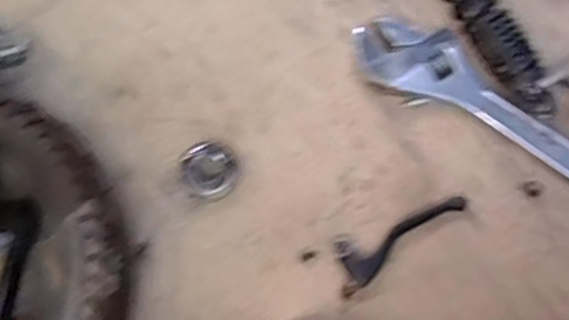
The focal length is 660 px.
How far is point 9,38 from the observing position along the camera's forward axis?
64.7 cm

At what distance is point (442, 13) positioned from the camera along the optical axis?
2.101ft

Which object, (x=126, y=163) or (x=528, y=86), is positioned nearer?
(x=528, y=86)

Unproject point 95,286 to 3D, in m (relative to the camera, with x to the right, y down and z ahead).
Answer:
(-0.151, 0.101, 0.537)

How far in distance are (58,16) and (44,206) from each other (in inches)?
7.66

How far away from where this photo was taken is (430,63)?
61.3 cm

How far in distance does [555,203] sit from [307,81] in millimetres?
256

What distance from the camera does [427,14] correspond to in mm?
646

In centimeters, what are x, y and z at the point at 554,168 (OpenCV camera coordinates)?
(24.7, 0.7, 59.5)

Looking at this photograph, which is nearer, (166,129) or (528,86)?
(528,86)

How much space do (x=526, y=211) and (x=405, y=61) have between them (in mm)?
176

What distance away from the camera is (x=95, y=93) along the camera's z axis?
2.099ft

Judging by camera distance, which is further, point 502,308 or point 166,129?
point 166,129

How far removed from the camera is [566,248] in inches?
22.99

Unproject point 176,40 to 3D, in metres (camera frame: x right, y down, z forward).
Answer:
(-0.106, -0.118, 0.650)

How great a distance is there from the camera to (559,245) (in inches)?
23.01

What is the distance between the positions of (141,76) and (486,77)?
33.2 centimetres

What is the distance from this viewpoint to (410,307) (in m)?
0.573

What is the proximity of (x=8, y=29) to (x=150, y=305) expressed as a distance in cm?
30.4

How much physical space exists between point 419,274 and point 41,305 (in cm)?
32.5

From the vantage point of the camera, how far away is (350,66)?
63.8cm
